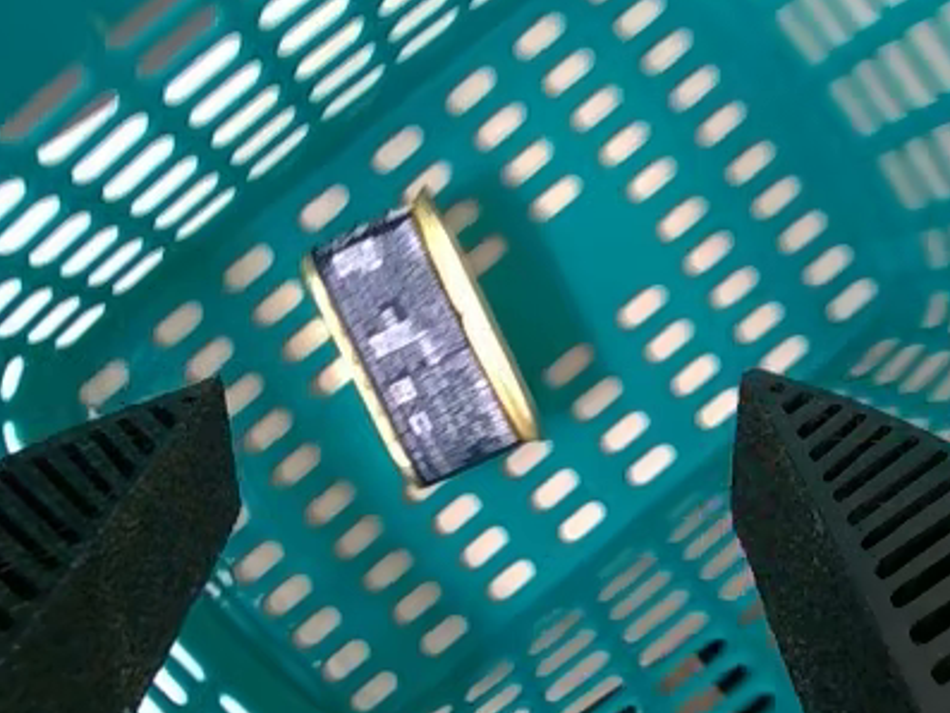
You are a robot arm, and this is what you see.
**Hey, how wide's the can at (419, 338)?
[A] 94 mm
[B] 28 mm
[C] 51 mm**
C

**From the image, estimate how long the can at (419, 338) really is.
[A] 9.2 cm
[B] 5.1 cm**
A

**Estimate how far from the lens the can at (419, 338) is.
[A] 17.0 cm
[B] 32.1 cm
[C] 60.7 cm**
B

